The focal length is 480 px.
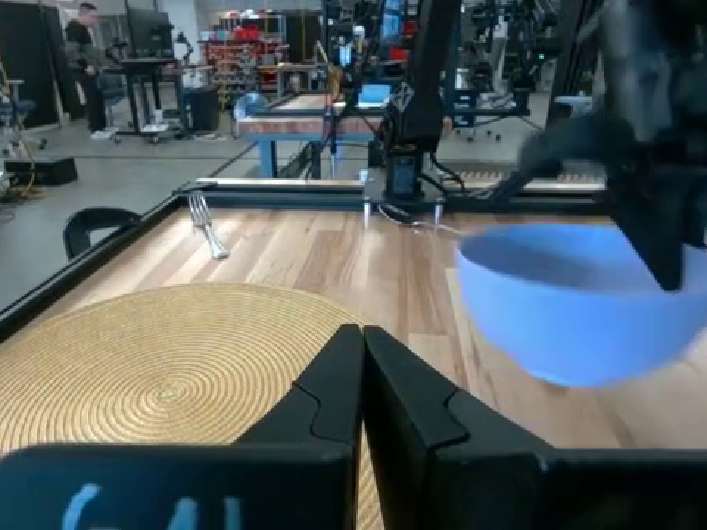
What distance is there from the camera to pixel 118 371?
401 mm

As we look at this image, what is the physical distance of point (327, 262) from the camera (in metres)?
0.621

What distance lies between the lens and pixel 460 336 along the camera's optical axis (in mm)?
459

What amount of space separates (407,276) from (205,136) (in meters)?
5.138

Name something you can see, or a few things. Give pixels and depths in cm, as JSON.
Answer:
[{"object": "bowl", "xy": [586, 302], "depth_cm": 26.1}, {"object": "mat", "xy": [115, 368], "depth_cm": 40.5}]

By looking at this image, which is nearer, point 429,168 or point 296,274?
point 296,274

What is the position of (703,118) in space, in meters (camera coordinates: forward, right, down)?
(0.296, 0.208, -0.087)

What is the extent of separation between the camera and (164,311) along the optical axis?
19.73 inches

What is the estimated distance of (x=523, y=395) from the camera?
0.381m

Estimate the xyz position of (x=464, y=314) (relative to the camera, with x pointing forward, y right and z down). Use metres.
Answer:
(0.498, 0.113, 0.051)

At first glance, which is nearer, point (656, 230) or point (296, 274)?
point (656, 230)

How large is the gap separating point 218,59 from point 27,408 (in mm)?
5077

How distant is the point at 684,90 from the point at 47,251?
3.543m

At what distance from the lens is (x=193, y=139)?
5.129 meters

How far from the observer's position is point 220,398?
0.372 meters

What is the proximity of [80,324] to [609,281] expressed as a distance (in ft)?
1.575

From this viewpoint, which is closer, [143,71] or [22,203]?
[22,203]

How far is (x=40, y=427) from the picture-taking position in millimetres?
337
